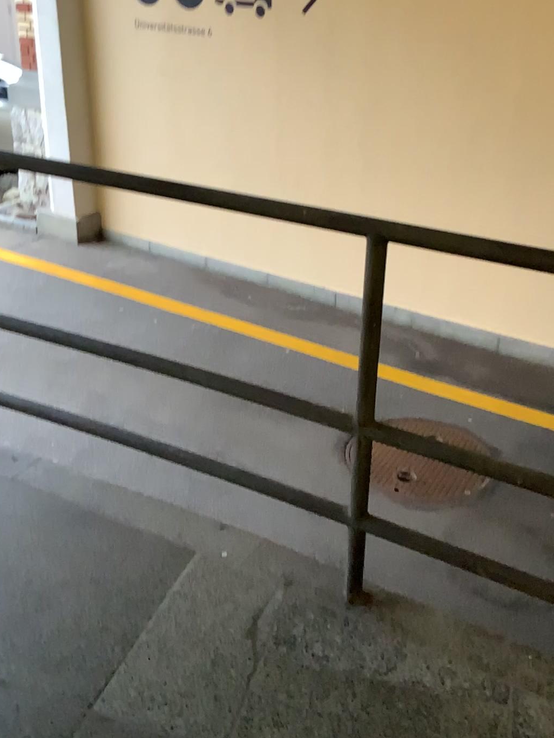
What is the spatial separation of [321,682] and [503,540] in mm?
2059

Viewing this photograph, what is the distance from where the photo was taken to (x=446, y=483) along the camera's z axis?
164 inches

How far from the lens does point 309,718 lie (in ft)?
5.73

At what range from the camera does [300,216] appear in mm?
1796

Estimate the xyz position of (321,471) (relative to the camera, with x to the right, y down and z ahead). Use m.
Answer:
(0.22, 0.50, 4.23)

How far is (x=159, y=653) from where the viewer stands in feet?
6.24

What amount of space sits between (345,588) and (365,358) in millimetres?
664

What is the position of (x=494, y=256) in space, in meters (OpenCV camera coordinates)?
(0.40, -0.20, 1.55)

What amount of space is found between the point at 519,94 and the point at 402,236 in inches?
147

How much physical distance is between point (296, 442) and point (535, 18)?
2.69m

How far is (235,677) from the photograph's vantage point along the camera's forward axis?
1841 millimetres

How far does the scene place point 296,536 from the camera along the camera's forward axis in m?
3.47

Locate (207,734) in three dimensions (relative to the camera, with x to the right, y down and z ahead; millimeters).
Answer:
(-136, 718, 1712)

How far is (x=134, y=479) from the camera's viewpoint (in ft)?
12.5

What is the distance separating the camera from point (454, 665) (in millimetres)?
1872

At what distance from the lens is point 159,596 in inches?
81.4
